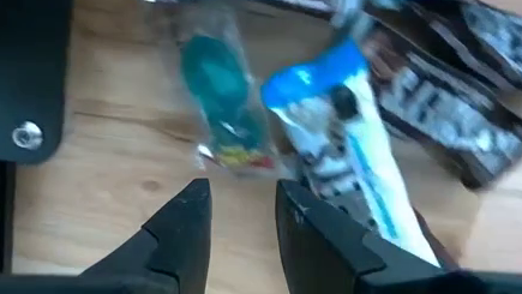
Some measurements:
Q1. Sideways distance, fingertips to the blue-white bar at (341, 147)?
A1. My estimate is 3.0 cm right.

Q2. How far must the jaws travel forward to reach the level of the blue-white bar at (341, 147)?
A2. It's 1.4 cm.

